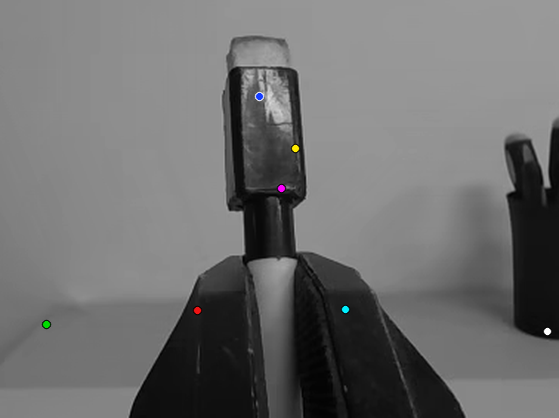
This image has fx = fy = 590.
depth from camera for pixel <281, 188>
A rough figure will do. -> 10 cm
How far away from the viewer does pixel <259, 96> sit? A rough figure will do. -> 11 cm
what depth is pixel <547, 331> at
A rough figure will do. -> 52 cm
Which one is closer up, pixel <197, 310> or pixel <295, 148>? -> pixel <197, 310>
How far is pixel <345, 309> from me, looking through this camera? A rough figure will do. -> 8 cm
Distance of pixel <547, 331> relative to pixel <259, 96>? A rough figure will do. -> 48 cm
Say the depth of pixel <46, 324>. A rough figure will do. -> 57 cm
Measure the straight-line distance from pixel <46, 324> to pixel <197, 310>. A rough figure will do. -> 55 cm
